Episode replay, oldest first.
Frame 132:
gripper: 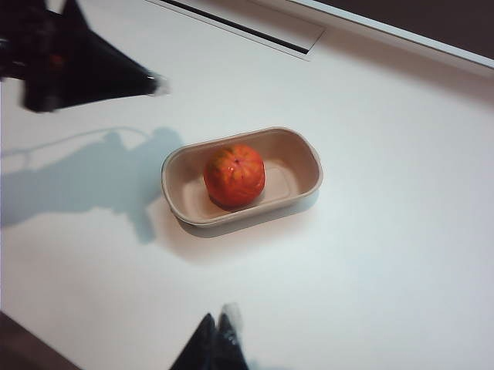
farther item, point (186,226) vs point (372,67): point (372,67)
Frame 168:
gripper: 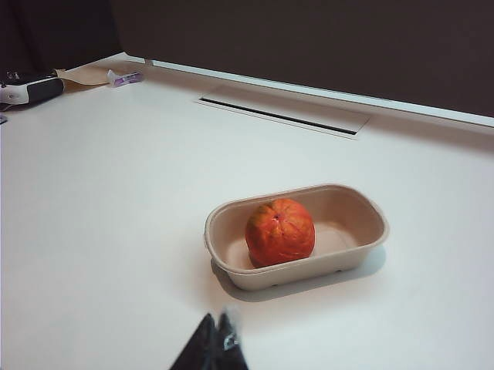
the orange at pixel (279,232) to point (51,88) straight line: 78 cm
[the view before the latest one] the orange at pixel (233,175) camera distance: 39 cm
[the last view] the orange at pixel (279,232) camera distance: 34 cm
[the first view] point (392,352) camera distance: 36 cm
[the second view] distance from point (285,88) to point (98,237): 57 cm
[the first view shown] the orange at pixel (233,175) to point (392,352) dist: 25 cm
